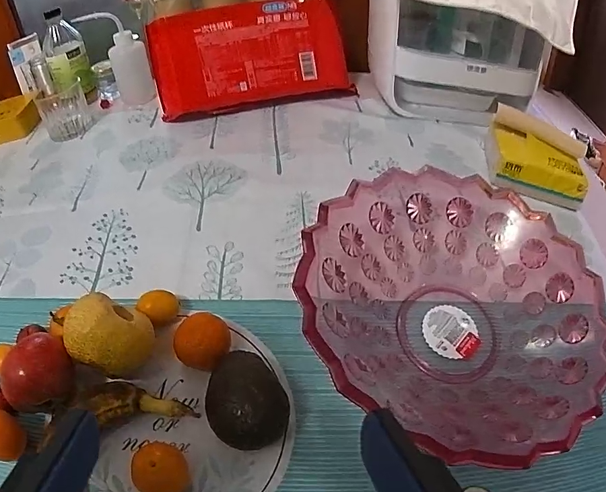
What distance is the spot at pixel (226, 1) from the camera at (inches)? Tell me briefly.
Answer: Approximately 19.9 in.
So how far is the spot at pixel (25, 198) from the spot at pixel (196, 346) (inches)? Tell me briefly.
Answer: Somewhere around 14.5 in.
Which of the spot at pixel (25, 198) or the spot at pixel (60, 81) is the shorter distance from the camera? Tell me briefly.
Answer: The spot at pixel (25, 198) is nearer the lens.
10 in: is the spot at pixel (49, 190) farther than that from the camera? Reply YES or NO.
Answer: YES.
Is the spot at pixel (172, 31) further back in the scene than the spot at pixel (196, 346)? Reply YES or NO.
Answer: YES.
